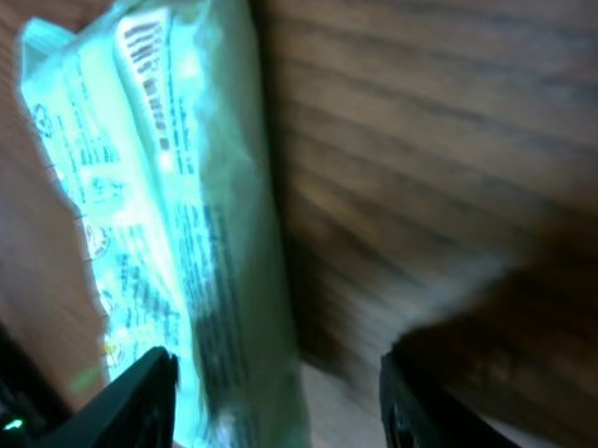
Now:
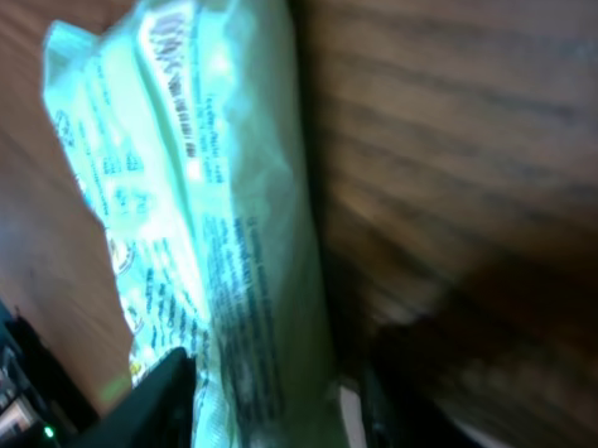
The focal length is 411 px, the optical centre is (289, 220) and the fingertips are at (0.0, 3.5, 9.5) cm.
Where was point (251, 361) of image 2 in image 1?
[219, 333]
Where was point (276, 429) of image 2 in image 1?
[241, 396]
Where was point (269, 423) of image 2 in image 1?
[235, 390]
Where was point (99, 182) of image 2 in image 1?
[76, 172]
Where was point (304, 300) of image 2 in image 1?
[267, 279]
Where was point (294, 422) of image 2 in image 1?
[257, 388]
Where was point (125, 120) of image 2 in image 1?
[102, 115]
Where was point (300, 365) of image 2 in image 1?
[261, 336]
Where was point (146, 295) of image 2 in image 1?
[121, 279]
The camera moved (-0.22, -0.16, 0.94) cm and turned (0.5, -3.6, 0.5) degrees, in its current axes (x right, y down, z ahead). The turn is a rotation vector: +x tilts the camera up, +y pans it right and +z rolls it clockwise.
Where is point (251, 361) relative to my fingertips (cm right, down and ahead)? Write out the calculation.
In image 1: (219, 333)
Lens distortion: small
Corrected for the turn = (219, 333) rotated by (-0.5, 3.6, -0.5) degrees = (246, 336)
Shift in y = 336 - 361 = -25 px
Pixels from centre = 336 - 220 = 116 px
Depth = (focal length × move down - pixels from centre × move ahead) / shift = (411 × (-0.16) - 116 × 0.94) / (-25) = (-65.76 - 109.04) / (-25) = -174.8 / (-25) = 7.0 cm
Right of the camera = (x - centre x) × depth / focal length = (251 - 289) × 7.0 / 411 = -0.6 cm
Down from the camera = (y - centre y) × depth / focal length = (361 - 220) × 7.0 / 411 = 2.4 cm
From the fingertips = (right, down, depth) - fingertips = (-0.6, 2.4, 7.0) - (0.0, 3.5, 9.5) = (-0.6, -1.1, -2.5) cm
Would closing now pinch that exact spot? no
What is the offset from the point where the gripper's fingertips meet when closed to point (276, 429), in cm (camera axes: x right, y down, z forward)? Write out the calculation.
In image 1: (241, 396)
Lens distortion: small
Corrected for the turn = (241, 396) rotated by (-0.5, 3.6, -0.5) degrees = (268, 400)
Shift in y = 400 - 429 = -29 px
Pixels from centre = 400 - 220 = 180 px
Depth = (focal length × move down - pixels from centre × move ahead) / shift = (411 × (-0.16) - 180 × 0.94) / (-29) = (-65.76 - 169.2) / (-29) = -234.96 / (-29) = 8.1 cm
Right of the camera = (x - centre x) × depth / focal length = (276 - 289) × 8.1 / 411 = -0.3 cm
Down from the camera = (y - centre y) × depth / focal length = (429 - 220) × 8.1 / 411 = 4.1 cm
From the fingertips = (right, down, depth) - fingertips = (-0.3, 4.1, 8.1) - (0.0, 3.5, 9.5) = (-0.3, 0.6, -1.4) cm
Would closing now pinch that exact spot? yes
